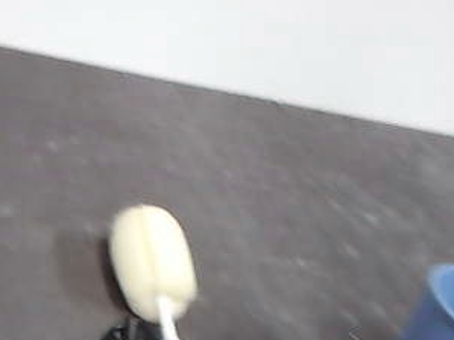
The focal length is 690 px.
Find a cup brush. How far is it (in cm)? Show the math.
Pixel: (154, 264)
Opposite edges: (124, 300), (196, 282)
Size in the image = √((196 − 124)² + (300 − 282)²) = 74 px
Real size ≈ 4.9 cm
Depth = focal length × real size ÷ size in the image = 690 × 4.9 ÷ 74 = 45.7 cm
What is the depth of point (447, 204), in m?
0.79
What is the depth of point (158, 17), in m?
0.80
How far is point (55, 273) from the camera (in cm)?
46.9
